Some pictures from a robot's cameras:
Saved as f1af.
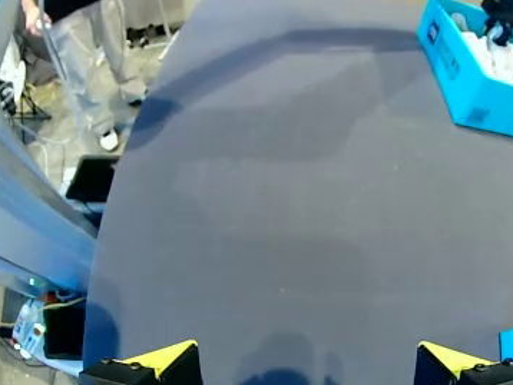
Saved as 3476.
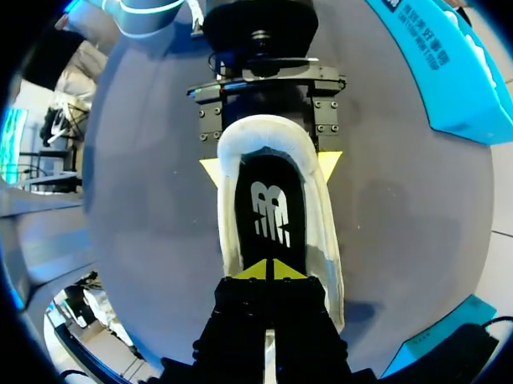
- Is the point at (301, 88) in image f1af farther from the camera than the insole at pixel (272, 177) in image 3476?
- yes
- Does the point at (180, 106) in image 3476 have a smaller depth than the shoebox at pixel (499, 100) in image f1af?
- yes
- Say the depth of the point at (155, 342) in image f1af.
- approximately 369mm
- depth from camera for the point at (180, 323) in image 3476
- approximately 210mm
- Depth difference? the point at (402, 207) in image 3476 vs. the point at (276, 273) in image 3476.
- approximately 72mm
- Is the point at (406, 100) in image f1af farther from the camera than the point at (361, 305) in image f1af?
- yes
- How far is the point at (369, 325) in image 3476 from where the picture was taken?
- approximately 171mm
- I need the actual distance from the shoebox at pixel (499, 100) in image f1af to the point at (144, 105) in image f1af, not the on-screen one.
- approximately 711mm
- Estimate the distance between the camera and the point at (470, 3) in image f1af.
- approximately 1250mm
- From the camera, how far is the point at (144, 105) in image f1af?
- approximately 602mm
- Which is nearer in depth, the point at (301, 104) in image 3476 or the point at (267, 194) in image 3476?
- the point at (267, 194) in image 3476
